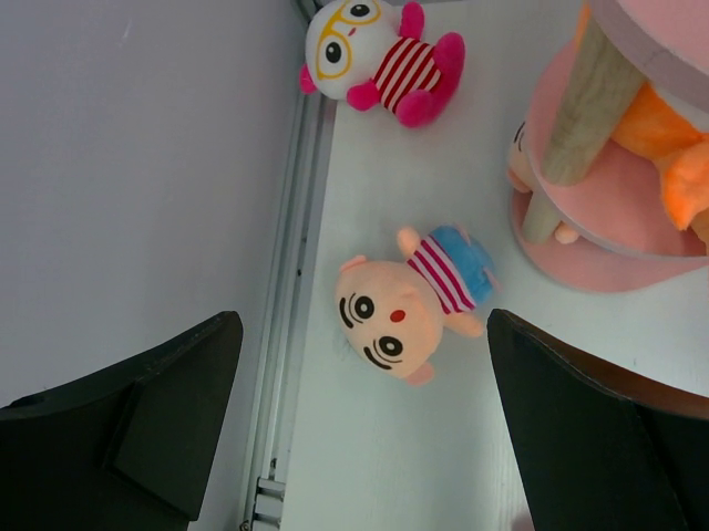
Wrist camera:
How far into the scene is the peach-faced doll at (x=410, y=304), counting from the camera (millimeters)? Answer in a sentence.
It's 401 millimeters away.
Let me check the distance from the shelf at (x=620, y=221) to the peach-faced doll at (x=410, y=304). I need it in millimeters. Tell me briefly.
Somewhere around 186 millimeters.
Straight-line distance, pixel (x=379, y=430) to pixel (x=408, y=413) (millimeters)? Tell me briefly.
Somewhere around 38 millimeters.
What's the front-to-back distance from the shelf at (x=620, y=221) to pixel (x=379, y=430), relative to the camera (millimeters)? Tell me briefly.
201 millimeters more distance.
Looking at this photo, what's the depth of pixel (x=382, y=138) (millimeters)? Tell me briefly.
Roughly 539 millimeters.
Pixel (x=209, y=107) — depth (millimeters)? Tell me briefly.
444 millimeters or so.
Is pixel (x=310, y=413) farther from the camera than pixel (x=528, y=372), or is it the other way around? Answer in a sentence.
Pixel (x=310, y=413) is the more distant one.
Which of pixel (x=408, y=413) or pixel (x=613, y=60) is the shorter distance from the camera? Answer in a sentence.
Pixel (x=613, y=60) is closer to the camera.
